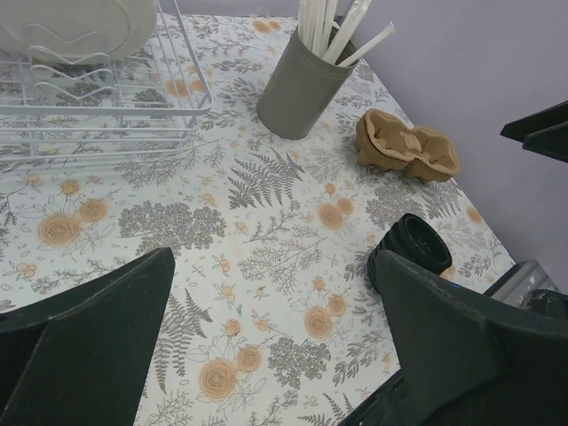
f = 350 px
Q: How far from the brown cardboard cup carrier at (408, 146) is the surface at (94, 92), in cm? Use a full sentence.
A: The 3D distance between the surface at (94, 92) and the brown cardboard cup carrier at (408, 146) comes to 51.2 cm.
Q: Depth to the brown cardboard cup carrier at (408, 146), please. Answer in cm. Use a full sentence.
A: The camera sees the brown cardboard cup carrier at (408, 146) at a depth of 62.2 cm.
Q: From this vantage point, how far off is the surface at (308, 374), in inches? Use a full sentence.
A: The camera sees the surface at (308, 374) at a depth of 16.4 in.
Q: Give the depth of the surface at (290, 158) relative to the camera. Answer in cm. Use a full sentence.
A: The distance from the camera to the surface at (290, 158) is 57.6 cm.
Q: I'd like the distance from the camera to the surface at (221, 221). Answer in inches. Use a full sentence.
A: The z-distance from the camera to the surface at (221, 221) is 18.4 in.
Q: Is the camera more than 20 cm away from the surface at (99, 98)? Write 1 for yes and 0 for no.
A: 1
